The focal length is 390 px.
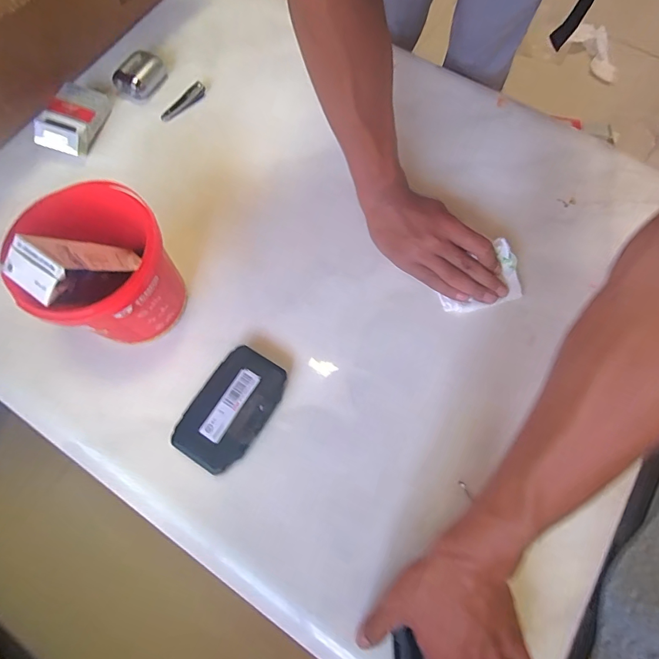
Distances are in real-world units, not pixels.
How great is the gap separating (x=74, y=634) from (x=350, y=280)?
827mm

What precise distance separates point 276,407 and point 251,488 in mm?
85

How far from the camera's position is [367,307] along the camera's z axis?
1.507ft

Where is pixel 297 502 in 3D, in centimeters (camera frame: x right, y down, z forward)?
(-3.2, 17.6, 39.8)

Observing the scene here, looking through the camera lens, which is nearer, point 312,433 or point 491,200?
point 312,433

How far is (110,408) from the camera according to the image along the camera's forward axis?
0.413 meters

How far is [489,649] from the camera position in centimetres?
30.0

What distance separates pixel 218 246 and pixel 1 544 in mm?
805

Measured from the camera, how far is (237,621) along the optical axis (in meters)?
0.800

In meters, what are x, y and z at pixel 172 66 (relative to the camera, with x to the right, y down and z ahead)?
(-0.234, -0.392, 0.584)

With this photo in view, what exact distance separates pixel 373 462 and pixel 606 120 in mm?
1351

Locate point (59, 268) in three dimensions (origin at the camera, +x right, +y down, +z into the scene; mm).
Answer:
(-224, -50, 326)

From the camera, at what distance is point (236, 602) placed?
2.680ft

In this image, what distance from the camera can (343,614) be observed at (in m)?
0.359

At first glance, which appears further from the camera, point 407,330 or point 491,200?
point 491,200

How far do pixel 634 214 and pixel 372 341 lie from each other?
0.369m

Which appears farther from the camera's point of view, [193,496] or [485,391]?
[485,391]

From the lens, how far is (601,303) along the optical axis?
0.237 metres

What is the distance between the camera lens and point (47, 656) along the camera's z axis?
2.284ft

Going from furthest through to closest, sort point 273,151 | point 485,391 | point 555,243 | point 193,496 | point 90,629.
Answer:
point 90,629 > point 273,151 > point 555,243 > point 485,391 > point 193,496

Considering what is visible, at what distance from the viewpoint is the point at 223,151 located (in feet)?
1.749

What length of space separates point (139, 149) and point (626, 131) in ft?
4.317

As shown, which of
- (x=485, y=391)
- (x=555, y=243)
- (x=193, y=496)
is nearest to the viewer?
(x=193, y=496)
